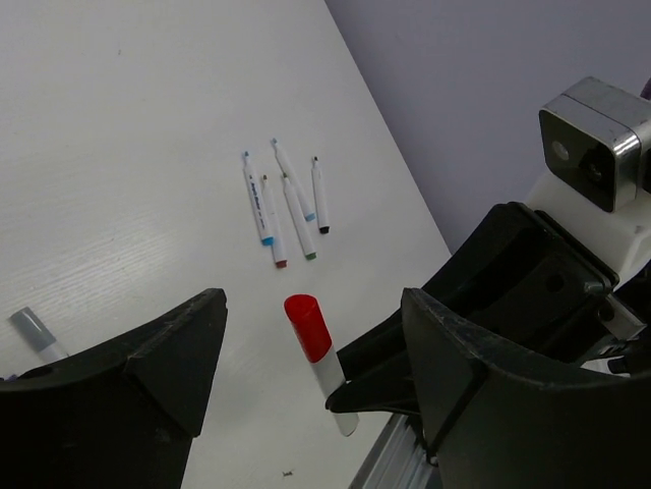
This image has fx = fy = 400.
Please say distance from gripper finger tip until the white-barrelled pen seen at column 317, row 177. -> About 16.0 inches.
